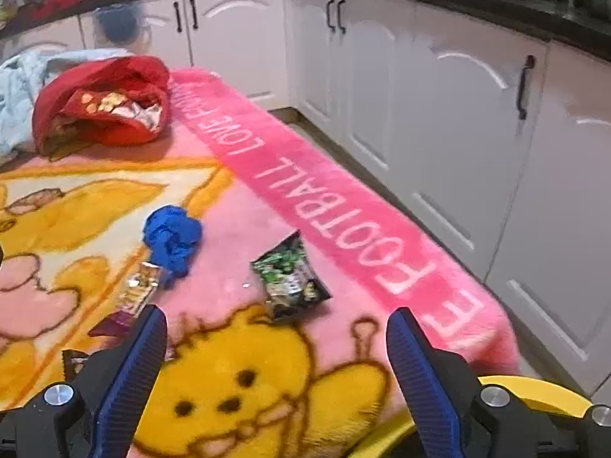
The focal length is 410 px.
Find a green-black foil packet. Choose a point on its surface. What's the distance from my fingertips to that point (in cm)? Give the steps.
Where the fingertips would meet: at (279, 324), depth ≈ 12.9 cm
Green-black foil packet: at (290, 278), depth ≈ 31.3 cm
Forward = object depth - fingertip depth = 31.3 - 12.9 = 18.4 cm
Right of the fingertips ≈ 1.0 cm
Down from the fingertips ≈ 1.5 cm
Distance = sqrt(forward^2 + right^2 + down^2) = sqrt(18.4^2 + 1.0^2 + 1.5^2) = 18.5 cm
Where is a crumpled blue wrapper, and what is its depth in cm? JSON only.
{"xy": [173, 238], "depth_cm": 34.2}
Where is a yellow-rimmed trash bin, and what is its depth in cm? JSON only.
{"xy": [532, 390], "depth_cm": 26.5}
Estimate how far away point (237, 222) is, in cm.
39.5
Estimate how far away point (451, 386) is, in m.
0.082
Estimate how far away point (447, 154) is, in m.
0.921
